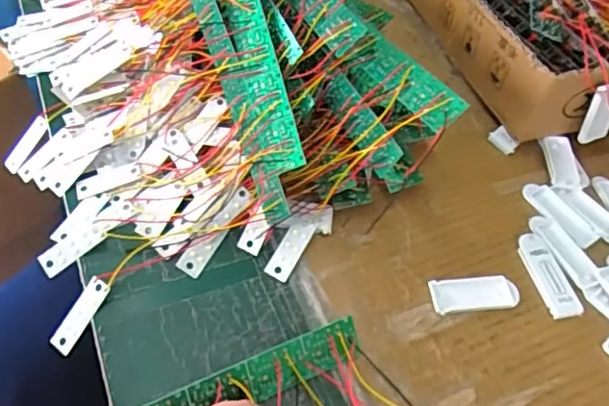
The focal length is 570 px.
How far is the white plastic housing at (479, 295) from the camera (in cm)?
37.4
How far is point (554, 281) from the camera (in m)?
0.382
